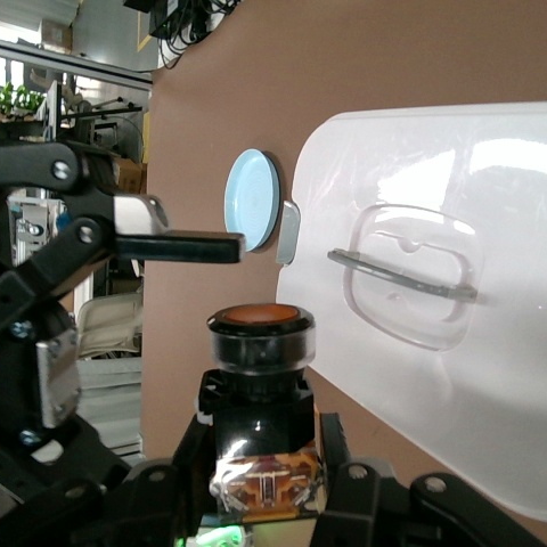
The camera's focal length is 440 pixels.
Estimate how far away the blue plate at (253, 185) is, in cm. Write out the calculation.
True span: about 17.9 cm
Edge pixels: (252, 149), (252, 248)
Apparent span = 248 - 149 = 99 px
Depth = focal length * true span / apparent span = 440 * 17.9 / 99 = 79.6 cm
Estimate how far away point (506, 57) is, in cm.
42.1
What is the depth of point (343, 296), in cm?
38.4
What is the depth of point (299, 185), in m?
0.436
